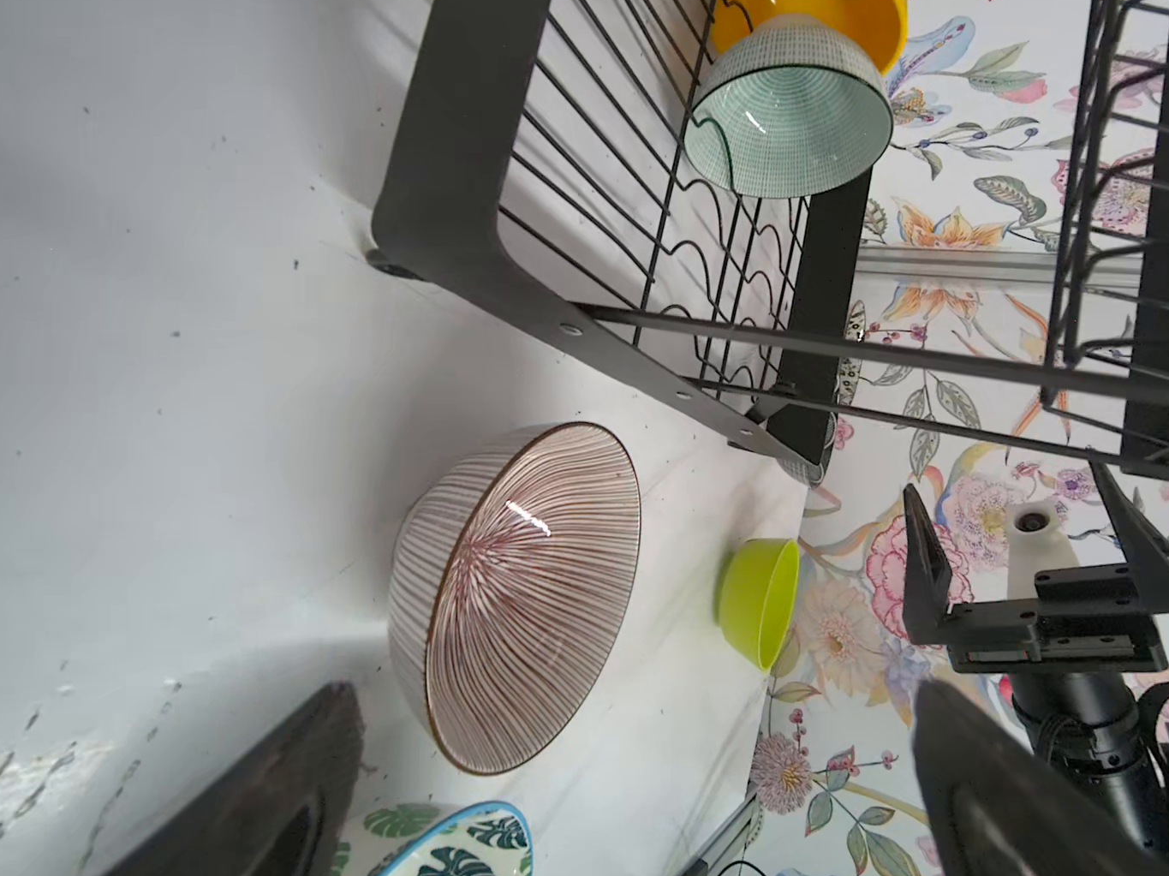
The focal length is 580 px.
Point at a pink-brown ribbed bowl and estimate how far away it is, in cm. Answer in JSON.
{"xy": [518, 542], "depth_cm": 25.1}
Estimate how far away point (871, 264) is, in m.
0.90
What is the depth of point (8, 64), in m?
0.12
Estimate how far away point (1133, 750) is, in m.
0.31
